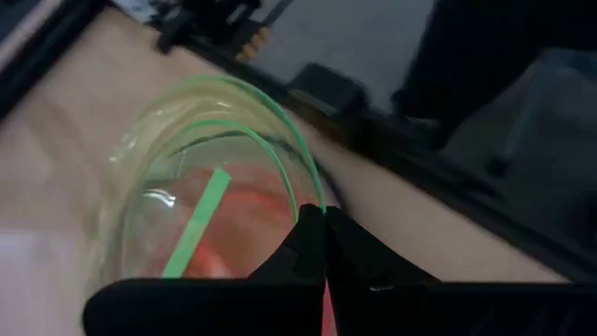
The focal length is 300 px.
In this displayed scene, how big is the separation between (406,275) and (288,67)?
9.29 inches

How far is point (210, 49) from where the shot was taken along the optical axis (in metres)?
0.309

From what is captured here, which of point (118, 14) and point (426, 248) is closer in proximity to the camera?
point (426, 248)

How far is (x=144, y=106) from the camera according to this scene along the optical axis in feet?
1.032

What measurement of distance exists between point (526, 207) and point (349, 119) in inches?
4.41

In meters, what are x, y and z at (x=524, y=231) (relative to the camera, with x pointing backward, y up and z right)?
(-0.166, -0.034, 0.124)

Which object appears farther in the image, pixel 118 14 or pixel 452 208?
pixel 118 14

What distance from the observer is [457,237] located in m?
0.176

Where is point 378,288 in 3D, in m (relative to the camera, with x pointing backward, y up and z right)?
(-0.056, -0.022, 0.014)

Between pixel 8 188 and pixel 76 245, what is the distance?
0.161 metres

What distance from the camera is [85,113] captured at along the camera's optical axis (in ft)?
1.145

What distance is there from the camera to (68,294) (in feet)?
0.854

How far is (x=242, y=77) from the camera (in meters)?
0.278

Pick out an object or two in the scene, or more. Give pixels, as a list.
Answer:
- pink plate [243,210]

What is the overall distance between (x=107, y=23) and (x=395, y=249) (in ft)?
1.519

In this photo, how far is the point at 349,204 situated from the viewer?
0.206 meters

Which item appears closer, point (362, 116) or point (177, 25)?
point (362, 116)

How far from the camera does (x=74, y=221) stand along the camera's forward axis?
290 millimetres
